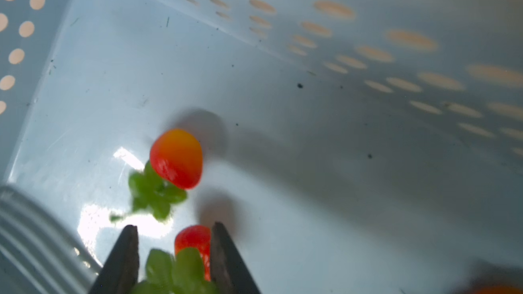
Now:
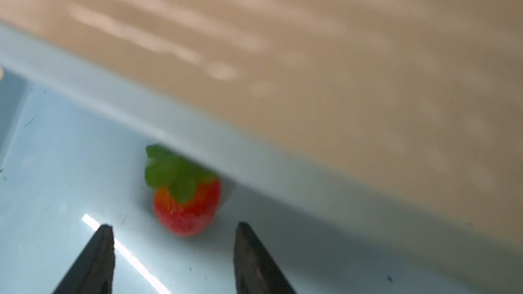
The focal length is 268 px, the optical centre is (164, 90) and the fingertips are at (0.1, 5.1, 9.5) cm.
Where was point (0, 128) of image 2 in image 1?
[52, 22]
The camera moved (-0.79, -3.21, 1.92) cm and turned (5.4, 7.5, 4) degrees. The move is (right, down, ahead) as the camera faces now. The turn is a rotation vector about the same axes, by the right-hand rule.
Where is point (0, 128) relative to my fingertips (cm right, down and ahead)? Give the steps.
Match in image 1: (52, 22)
Lens distortion: small, but non-square pixels can throw off triangulation
Depth ≈ 12.2 cm
Right of the camera = (x - centre x) · depth / focal length = (0 - 164) · 12.2 / 268 = -7.5 cm
Down from the camera = (y - centre y) · depth / focal length = (128 - 90) · 12.2 / 268 = 1.7 cm
From the fingertips = (right, down, depth) - fingertips = (-7.5, 1.7, 12.2) - (0.1, 5.1, 9.5) = (-7.6, -3.4, 2.7) cm
Would closing now pinch that exact spot? no
